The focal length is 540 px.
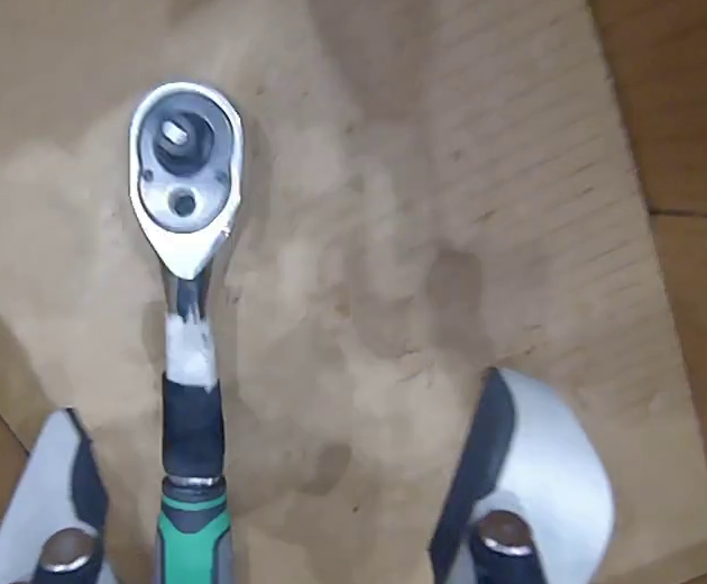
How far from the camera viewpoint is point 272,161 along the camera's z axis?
163 mm

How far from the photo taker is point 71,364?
0.17 metres

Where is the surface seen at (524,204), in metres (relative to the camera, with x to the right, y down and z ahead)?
(0.050, -0.025, 0.170)

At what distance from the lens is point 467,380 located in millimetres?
180

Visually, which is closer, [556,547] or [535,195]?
[556,547]

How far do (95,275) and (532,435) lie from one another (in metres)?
0.14

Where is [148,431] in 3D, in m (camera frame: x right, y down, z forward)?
(-0.071, 0.048, 0.178)

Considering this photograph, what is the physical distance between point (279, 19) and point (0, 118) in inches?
3.39

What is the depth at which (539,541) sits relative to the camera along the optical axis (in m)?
0.08

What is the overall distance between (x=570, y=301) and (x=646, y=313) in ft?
0.08

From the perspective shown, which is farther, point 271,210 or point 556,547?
point 271,210

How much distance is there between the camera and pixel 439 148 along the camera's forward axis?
165 mm

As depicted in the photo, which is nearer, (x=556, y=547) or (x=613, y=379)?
(x=556, y=547)

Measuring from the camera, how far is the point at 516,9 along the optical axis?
159mm

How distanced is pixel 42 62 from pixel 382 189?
0.340 feet

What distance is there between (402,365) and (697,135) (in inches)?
3.86

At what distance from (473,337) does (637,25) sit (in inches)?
3.61

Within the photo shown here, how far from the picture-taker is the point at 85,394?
0.569ft

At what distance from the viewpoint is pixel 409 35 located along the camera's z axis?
0.522 feet

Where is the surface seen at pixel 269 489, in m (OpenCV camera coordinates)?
(-0.030, 0.070, 0.185)

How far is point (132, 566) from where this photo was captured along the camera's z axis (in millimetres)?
188
